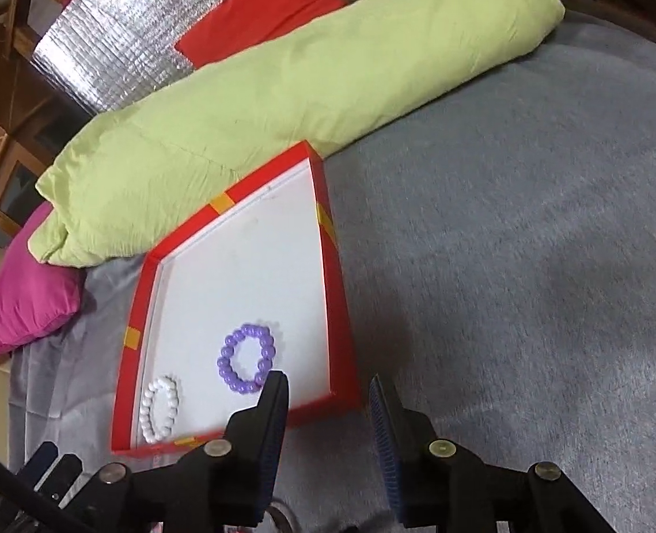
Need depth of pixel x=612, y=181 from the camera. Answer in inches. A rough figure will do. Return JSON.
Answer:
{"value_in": 7}
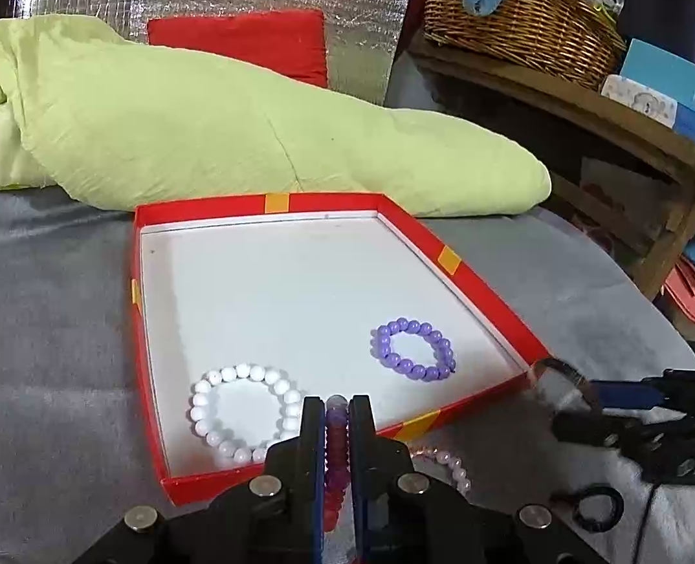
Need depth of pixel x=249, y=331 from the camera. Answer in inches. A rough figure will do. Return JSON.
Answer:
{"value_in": 10}
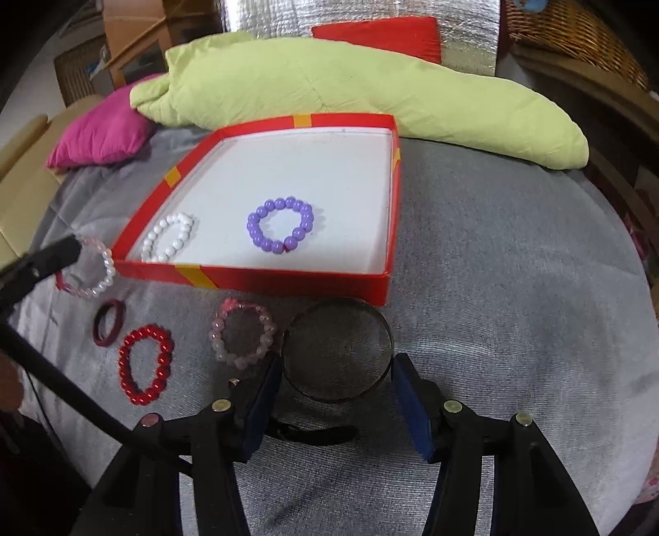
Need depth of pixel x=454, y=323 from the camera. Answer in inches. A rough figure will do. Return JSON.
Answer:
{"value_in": 6}
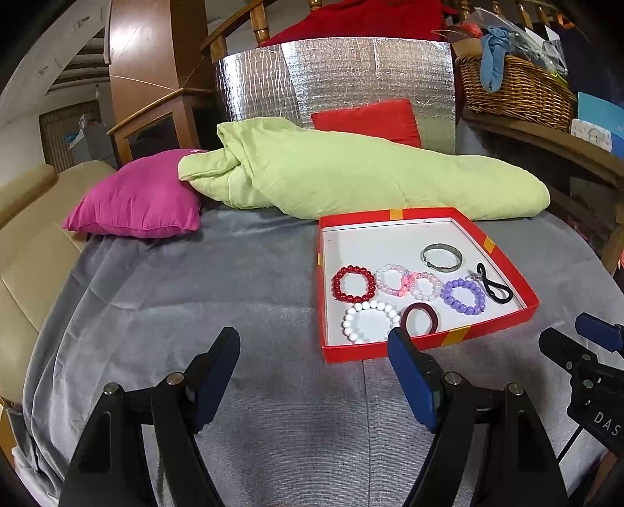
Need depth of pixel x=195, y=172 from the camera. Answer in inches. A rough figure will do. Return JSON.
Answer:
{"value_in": 17}
